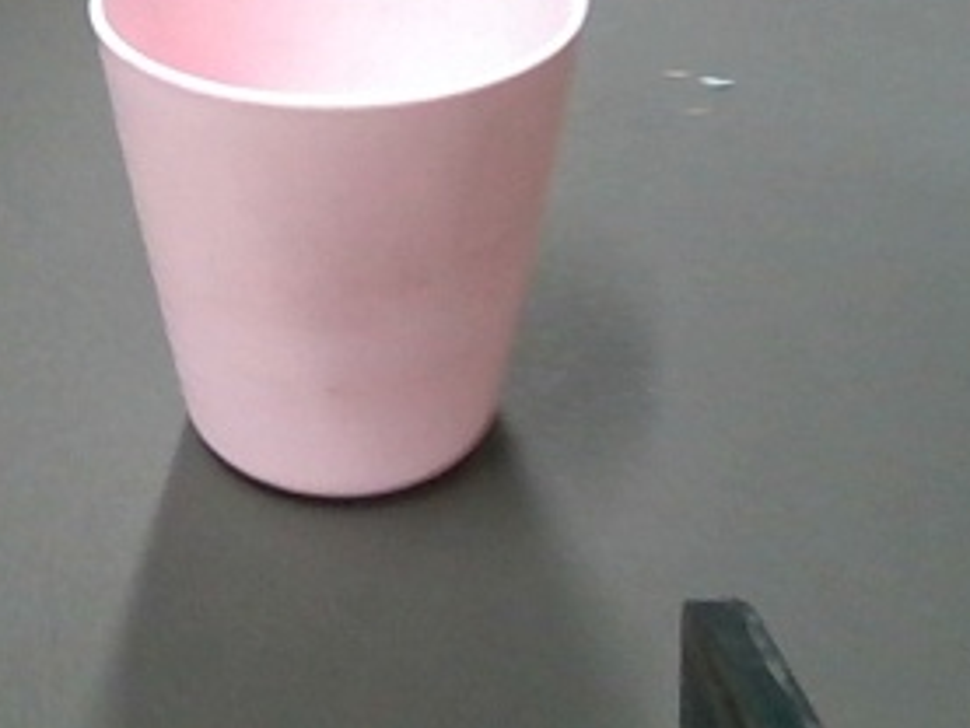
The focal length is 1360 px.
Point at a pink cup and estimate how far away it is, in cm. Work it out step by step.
Location: (344, 278)
Edges: (124, 150), (538, 236)
Size in the image = √((538 - 124)² + (236 - 150)²) = 423 px
Real size ≈ 6.6 cm
Depth = focal length × real size / size in the image = 1360 × 6.6 / 423 = 21.2 cm
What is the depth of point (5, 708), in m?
0.19
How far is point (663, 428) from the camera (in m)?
0.25
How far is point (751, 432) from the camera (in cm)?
24.6
